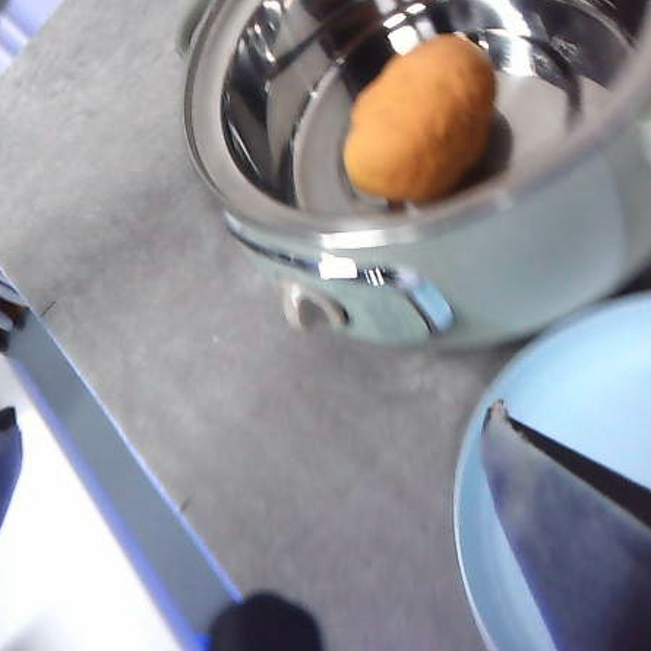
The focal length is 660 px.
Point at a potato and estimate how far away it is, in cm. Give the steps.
Pixel: (423, 116)
Edge pixels: (403, 199), (439, 35)
Apparent size = √((439 − 403)² + (199 − 35)²) = 168 px
True size ≈ 8.3 cm
Distance from the camera = focal length × true size / apparent size = 660 × 8.3 / 168 = 32.6 cm
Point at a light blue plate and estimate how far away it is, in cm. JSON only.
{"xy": [615, 384], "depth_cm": 31.3}
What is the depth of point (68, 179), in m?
0.603
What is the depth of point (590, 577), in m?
0.099
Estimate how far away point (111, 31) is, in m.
0.666
